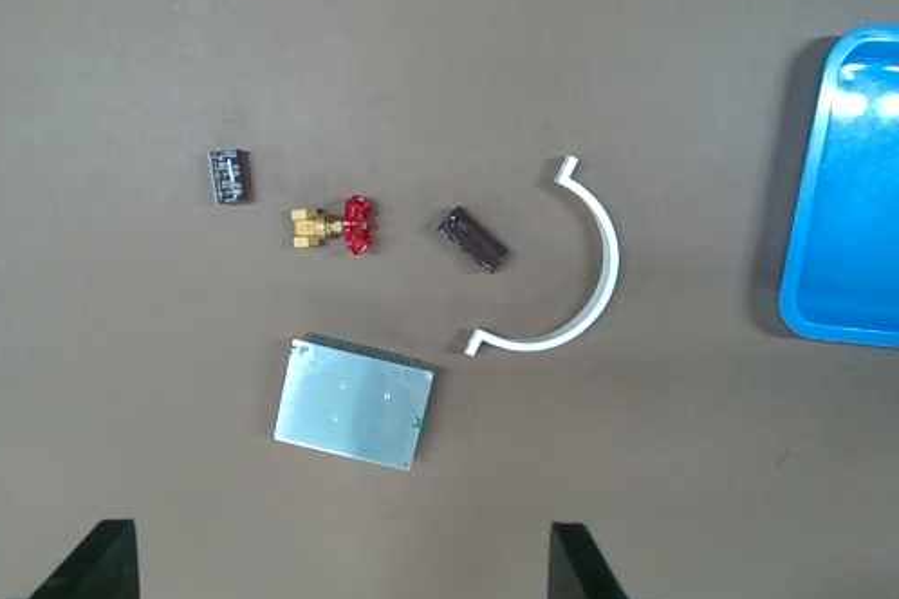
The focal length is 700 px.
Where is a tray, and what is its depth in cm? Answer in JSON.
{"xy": [869, 201], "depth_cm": 61.4}
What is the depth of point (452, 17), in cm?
61.1
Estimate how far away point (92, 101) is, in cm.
64.0
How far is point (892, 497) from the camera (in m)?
0.662
